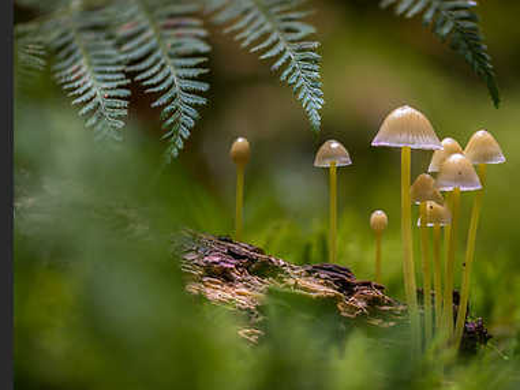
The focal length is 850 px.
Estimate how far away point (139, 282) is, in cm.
17.1
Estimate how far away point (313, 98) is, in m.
0.231
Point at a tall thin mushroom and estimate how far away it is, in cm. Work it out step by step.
Pixel: (407, 138)
Edges: (404, 105), (412, 326)
Size in pixels = sqrt((412 - 404)^2 + (326 - 105)^2) = 221 px
True size ≈ 6.3 cm
Depth = focal length * true size / size in pixels = 850 * 6.3 / 221 = 24.2 cm
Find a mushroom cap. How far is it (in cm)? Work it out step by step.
Pixel: (407, 130)
Edges: (380, 127), (436, 134)
Size in pixels = sqrt((436 - 380)^2 + (134 - 127)^2) = 56 px
True size ≈ 1.6 cm
Depth = focal length * true size / size in pixels = 850 * 1.6 / 56 = 24.3 cm
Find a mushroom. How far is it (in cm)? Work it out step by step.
Pixel: (479, 157)
Edges: (457, 340), (485, 130)
Size in pixels = sqrt((485 - 457)^2 + (340 - 130)^2) = 212 px
True size ≈ 6.3 cm
Depth = focal length * true size / size in pixels = 850 * 6.3 / 212 = 25.3 cm
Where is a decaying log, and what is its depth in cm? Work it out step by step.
Pixel: (266, 272)
Edges: (179, 255), (487, 334)
Size in pixels = sqrt((487 - 179)^2 + (334 - 255)^2) = 318 px
True size ≈ 9.2 cm
Depth = focal length * true size / size in pixels = 850 * 9.2 / 318 = 24.6 cm
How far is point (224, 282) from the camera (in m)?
0.235
